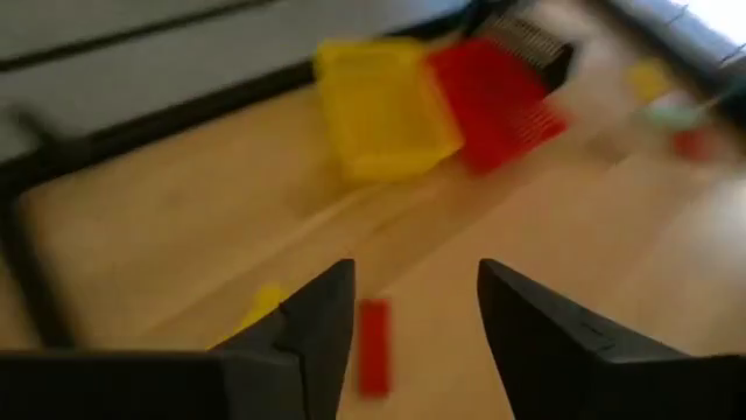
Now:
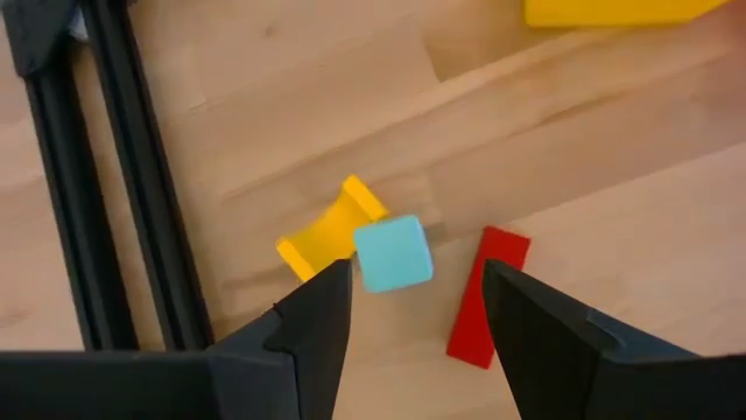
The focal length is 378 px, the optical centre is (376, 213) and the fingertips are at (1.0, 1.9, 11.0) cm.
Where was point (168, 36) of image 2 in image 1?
[55, 218]
